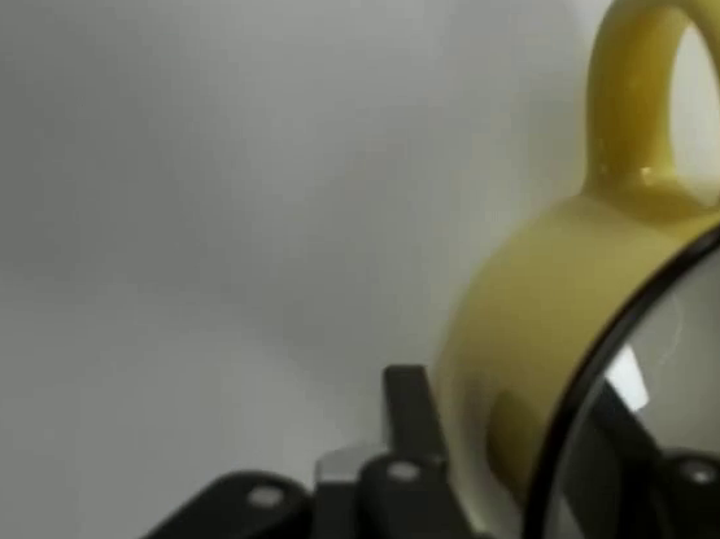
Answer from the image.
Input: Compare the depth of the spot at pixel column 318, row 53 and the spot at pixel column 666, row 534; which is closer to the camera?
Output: Pretty sure it's the spot at pixel column 666, row 534.
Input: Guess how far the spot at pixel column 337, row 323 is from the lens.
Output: Estimated at 0.183 m.
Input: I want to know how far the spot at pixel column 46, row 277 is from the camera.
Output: 0.175 m or so.
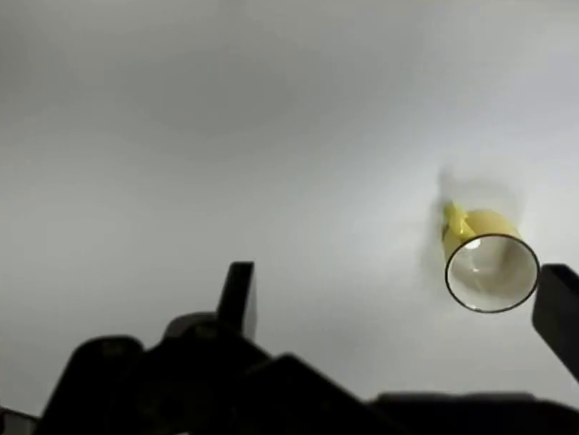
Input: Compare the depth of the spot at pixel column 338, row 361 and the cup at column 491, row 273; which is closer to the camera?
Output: Pretty sure it's the cup at column 491, row 273.
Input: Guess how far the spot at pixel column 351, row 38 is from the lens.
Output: Estimated at 0.545 m.
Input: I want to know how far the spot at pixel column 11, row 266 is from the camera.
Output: 0.752 m or so.
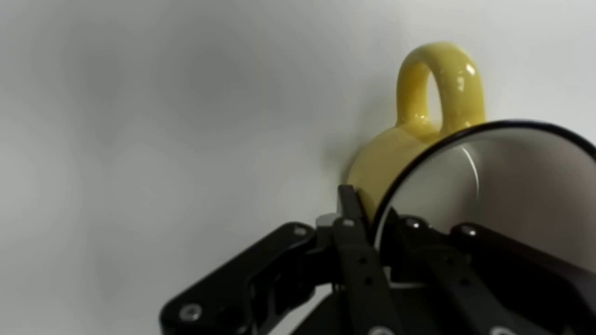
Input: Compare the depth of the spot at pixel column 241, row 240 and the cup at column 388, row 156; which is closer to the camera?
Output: Pretty sure it's the cup at column 388, row 156.
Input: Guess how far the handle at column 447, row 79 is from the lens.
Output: Estimated at 0.133 m.
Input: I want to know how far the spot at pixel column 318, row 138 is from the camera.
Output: 0.184 m or so.
